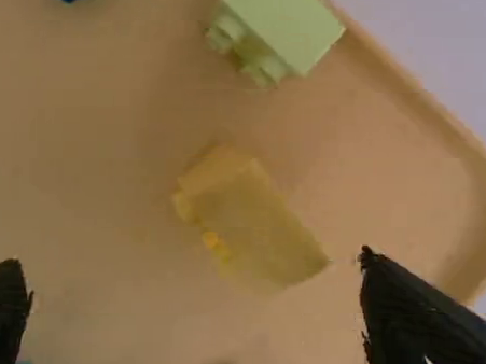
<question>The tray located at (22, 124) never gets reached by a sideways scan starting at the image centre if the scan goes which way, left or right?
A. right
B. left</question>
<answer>A. right</answer>
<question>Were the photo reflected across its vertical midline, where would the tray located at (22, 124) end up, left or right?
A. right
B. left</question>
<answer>A. right</answer>
